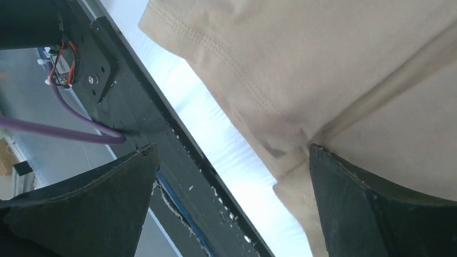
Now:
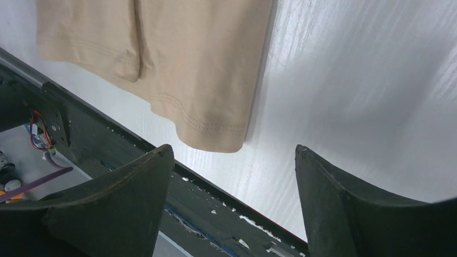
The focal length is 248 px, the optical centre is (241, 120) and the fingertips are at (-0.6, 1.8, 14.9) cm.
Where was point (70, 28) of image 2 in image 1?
[216, 25]
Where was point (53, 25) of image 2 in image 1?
[194, 8]
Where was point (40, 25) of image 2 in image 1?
out of view
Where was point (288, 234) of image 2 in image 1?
out of view
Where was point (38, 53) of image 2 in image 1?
[145, 26]
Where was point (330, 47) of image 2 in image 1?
out of view
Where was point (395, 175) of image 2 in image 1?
out of view
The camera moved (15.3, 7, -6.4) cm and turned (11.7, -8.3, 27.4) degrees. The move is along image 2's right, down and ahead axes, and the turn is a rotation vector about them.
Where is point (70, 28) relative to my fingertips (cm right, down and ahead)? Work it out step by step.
Match in image 1: (216, 25)
Lens distortion: small
Corrected for the turn = (216, 25) rotated by (-11.7, 8.3, -27.4) degrees = (224, 91)
Parallax in x = 224 - 70 = 154 px
Pixels from centre = 224 - 241 = -17 px
Depth = (focal length · move right - pixels from centre · move ahead) / parallax = (248 · 15.3 - (-17) · (-6.4)) / 154 = (3794.4 - 108.8) / 154 = 3685.6 / 154 = 23.9 cm
Right of the camera ≈ -16.7 cm
Down from the camera ≈ -9.0 cm
Offset = (right, down, depth) - fingertips = (-16.7, -9.0, 23.9) - (-0.6, 1.8, 14.9) = (-16.1, -10.8, 9.0) cm
If I closed now, would that point be between the fingertips? no
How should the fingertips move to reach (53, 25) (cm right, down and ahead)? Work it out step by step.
Match in image 1: (194, 8)
Lens distortion: small
Corrected for the turn = (194, 8) rotated by (-11.7, 8.3, -27.4) degrees = (200, 88)
Parallax in x = 200 - 53 = 147 px
Pixels from centre = 200 - 241 = -41 px
Depth = (focal length · move right - pixels from centre · move ahead) / parallax = (248 · 15.3 - (-41) · (-6.4)) / 147 = (3794.4 - 262.4) / 147 = 3532 / 147 = 24.0 cm
Right of the camera ≈ -18.4 cm
Down from the camera ≈ -9.3 cm
Offset = (right, down, depth) - fingertips = (-18.4, -9.3, 24.0) - (-0.6, 1.8, 14.9) = (-17.8, -11.1, 9.1) cm
If I closed now, would that point be between the fingertips? no
